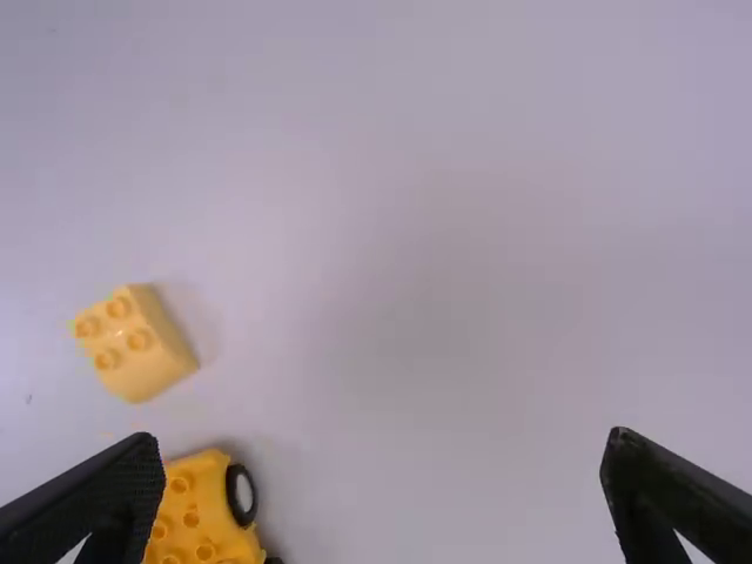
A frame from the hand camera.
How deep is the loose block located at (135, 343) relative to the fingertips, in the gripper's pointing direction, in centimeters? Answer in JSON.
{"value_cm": 9.5}
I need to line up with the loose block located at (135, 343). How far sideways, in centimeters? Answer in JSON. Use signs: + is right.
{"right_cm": -10.5}
